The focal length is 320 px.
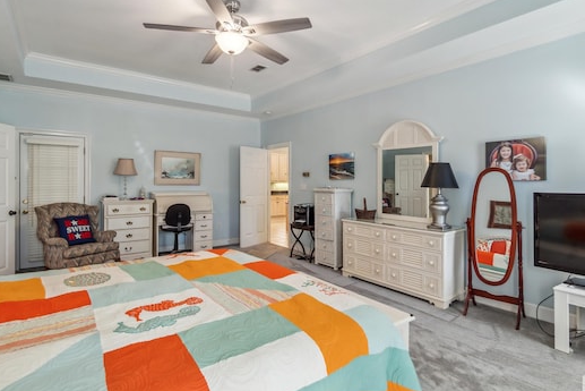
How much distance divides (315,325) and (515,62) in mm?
3183

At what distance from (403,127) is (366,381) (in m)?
3.25

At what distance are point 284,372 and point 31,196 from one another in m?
4.97

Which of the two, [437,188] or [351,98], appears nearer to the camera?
[437,188]

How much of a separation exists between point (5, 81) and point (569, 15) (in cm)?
612

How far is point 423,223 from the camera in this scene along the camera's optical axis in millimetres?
3760

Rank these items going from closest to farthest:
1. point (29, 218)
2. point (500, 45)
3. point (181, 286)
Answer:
point (181, 286) → point (500, 45) → point (29, 218)

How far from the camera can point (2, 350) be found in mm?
1191

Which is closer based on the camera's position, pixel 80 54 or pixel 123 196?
pixel 80 54

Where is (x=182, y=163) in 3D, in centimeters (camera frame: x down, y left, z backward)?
(-57, 196, -566)

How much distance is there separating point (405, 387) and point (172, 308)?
1.14 metres

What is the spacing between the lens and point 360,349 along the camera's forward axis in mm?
1363

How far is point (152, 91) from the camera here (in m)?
4.73

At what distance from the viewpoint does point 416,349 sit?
248 cm

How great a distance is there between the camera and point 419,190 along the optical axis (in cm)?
383

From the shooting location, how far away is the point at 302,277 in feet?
6.89

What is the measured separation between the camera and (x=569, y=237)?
8.37 feet

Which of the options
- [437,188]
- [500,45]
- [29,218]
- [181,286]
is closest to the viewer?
[181,286]

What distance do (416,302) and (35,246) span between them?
200 inches

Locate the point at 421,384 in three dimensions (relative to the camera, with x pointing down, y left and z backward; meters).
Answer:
(1.21, -0.83, -2.07)

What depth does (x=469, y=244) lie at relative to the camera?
3.26 meters

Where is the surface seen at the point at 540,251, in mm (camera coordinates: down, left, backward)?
(473, -2131, -2727)

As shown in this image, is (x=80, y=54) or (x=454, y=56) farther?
(x=80, y=54)
